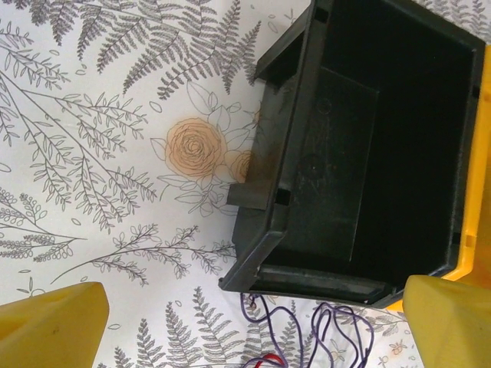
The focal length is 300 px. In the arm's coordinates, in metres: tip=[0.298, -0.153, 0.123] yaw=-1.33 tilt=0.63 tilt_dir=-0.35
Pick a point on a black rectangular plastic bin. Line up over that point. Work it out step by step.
Black rectangular plastic bin: at (350, 197)
Where the gripper would land: (190, 246)
Offset right in the picture ≈ 0.124 m
Offset up in the picture ≈ 0.032 m
Picture right, in the arm's axes = (cos(yaw), sin(yaw)) = (cos(-1.33), sin(-1.33)) = (0.238, -0.971)
Picture up, in the arm's axes = (-sin(yaw), cos(yaw)) = (0.971, 0.238)
Move = offset right * picture right + offset up * picture up = 0.124 * (0.238, -0.971) + 0.032 * (0.971, 0.238) = (0.061, -0.113) m
Goal = tip + move = (0.298, -0.153) + (0.061, -0.113) = (0.359, -0.266) m
Distance to move = sqrt(0.061^2 + (-0.113)^2) = 0.128 m
Lined up already (within 0.02 m)? 0.128 >= 0.02, so no
